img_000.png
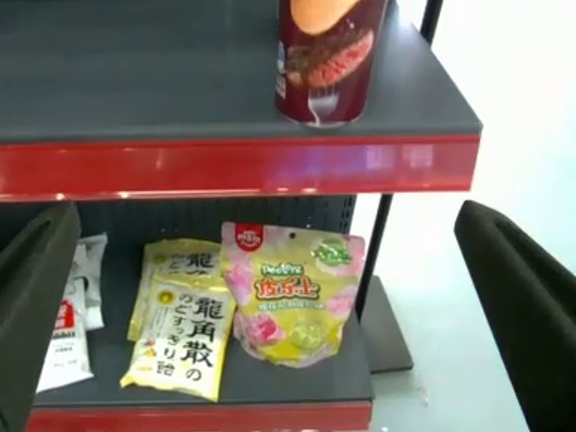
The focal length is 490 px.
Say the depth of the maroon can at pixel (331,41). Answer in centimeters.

About 31.0 cm

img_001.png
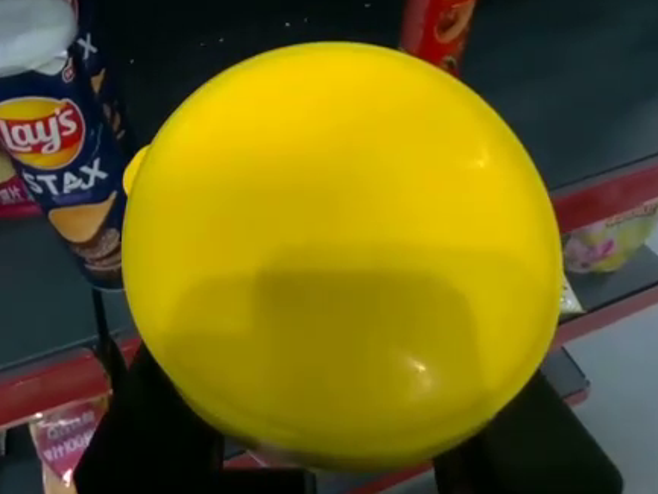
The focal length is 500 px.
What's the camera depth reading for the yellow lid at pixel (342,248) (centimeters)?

About 6.4 cm

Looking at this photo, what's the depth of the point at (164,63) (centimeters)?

About 53.1 cm

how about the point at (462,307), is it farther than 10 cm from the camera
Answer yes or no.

No

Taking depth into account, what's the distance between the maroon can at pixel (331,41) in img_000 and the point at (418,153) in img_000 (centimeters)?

About 10.5 cm

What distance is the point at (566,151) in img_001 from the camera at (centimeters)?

About 49.3 cm

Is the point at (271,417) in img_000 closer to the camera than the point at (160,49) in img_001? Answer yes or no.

No

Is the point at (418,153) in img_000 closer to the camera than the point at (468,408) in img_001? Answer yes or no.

No

